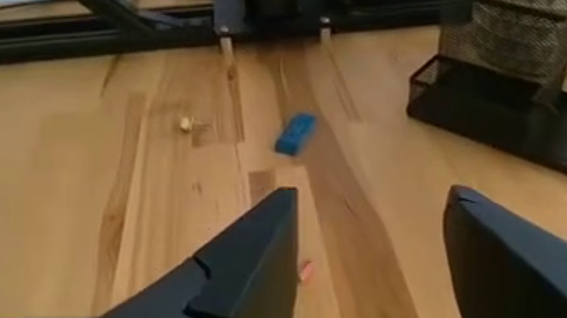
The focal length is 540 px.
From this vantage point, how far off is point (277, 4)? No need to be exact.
0.57 m
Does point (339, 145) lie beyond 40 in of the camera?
No
